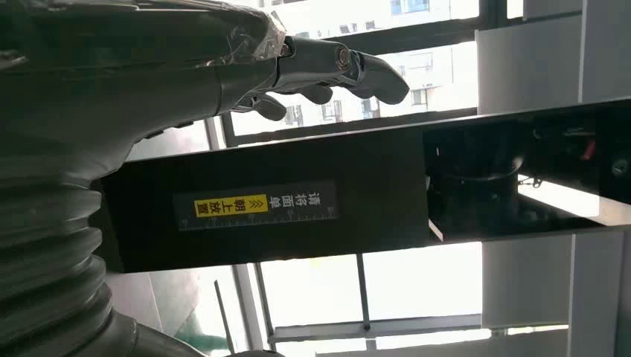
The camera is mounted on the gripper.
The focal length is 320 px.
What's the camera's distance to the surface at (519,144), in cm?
32.7 centimetres.
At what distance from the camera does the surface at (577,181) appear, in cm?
32.4 centimetres.
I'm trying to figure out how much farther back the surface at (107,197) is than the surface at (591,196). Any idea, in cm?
6.8 centimetres.
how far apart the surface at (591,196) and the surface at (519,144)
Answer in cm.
9.0 centimetres.
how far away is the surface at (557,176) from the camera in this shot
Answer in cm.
32.6 centimetres.
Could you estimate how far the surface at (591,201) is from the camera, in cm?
32.4 centimetres.
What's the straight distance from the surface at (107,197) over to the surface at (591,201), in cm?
54.3 centimetres.
